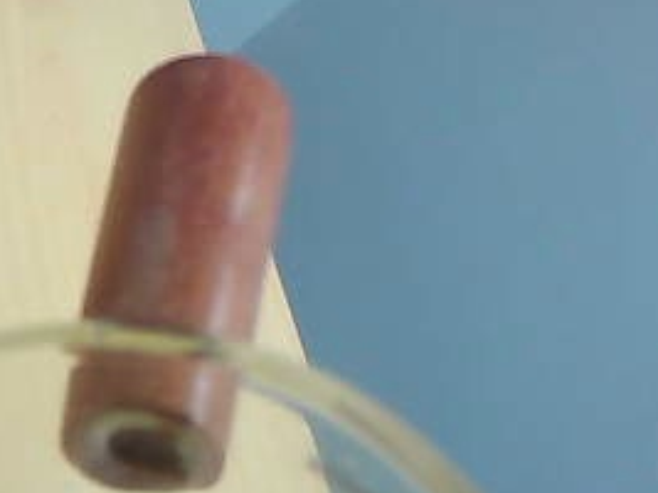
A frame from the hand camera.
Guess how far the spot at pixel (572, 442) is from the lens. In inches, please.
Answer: 65.2 inches.
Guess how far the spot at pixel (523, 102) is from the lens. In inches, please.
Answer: 74.0 inches.
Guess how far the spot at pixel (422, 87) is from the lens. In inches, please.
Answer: 79.8 inches.
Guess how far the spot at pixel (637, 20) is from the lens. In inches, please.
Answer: 70.3 inches.
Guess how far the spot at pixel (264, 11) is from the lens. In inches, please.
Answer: 92.0 inches.
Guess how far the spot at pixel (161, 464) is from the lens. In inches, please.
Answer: 2.6 inches.
